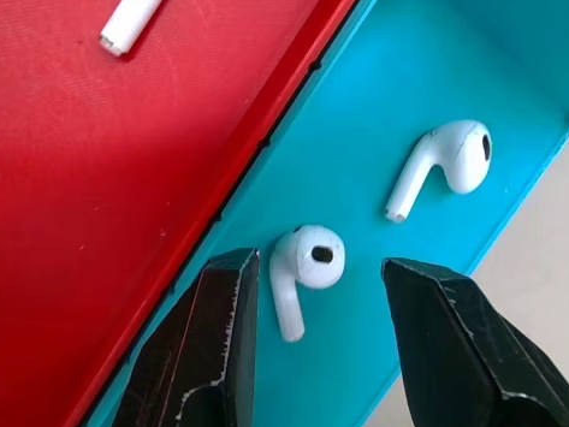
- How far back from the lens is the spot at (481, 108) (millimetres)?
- 131 millimeters
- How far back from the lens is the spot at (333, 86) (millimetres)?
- 121 millimeters
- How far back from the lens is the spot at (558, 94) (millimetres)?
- 132 millimeters
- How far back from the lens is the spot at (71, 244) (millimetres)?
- 114 millimeters
